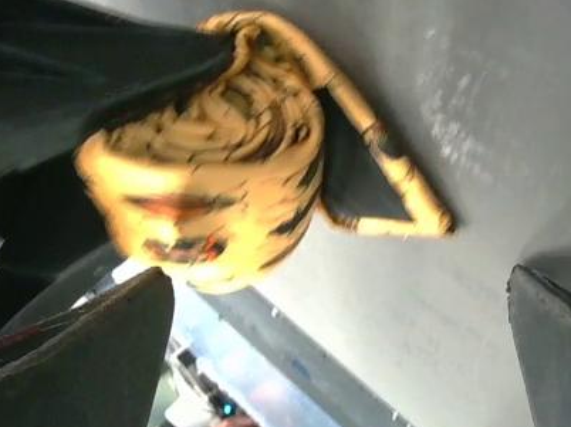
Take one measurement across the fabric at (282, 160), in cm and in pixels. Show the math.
Actual span ≈ 7.5 cm
Opposite edges: (148, 263), (362, 100)
Apparent span = √((362 - 148)² + (263 - 100)²) = 269 px
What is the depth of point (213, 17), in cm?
16.5
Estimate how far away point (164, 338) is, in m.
0.141
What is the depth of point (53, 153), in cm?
14.2
